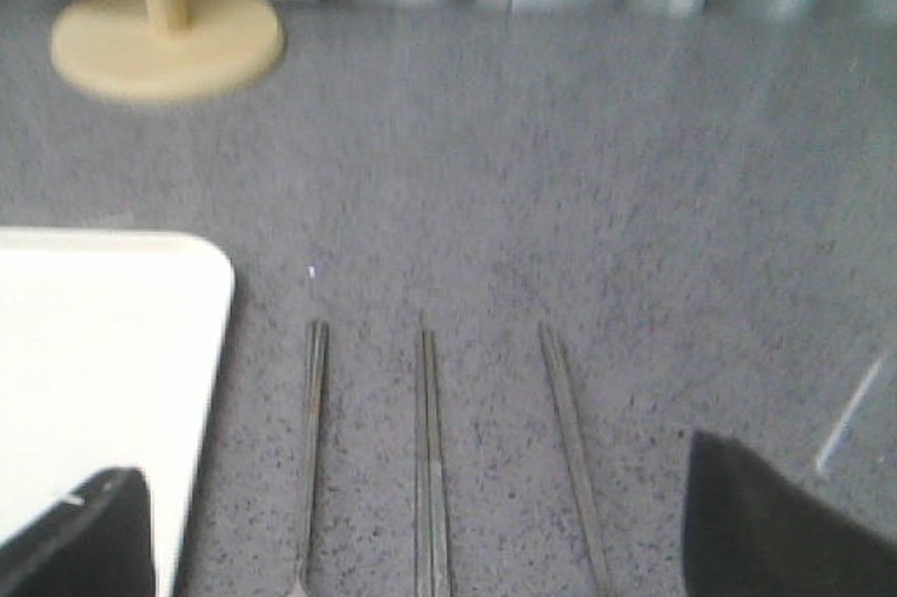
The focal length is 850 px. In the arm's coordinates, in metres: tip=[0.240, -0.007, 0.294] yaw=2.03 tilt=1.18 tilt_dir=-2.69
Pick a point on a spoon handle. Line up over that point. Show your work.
Spoon handle: at (549, 343)
Where the gripper would land: below the image
Error right in the image: about 0.061 m
Error up in the image: about 0.204 m
Image right, in the arm's axes = (cos(yaw), sin(yaw)) = (cos(2.03), sin(2.03)) = (-0.443, 0.896)
Image up, in the arm's axes = (-sin(yaw), cos(yaw)) = (-0.896, -0.443)
Move = error right * image right + error up * image up = 0.061 * (-0.443, 0.896) + 0.204 * (-0.896, -0.443) = (-0.210, -0.036) m
Goal = tip + move = (0.240, -0.007) + (-0.210, -0.036) = (0.030, -0.043) m
Length of the move = sqrt((-0.210)^2 + (-0.036)^2) = 0.213 m
Lined up already (within 0.02 m)? 0.213 >= 0.02, so no
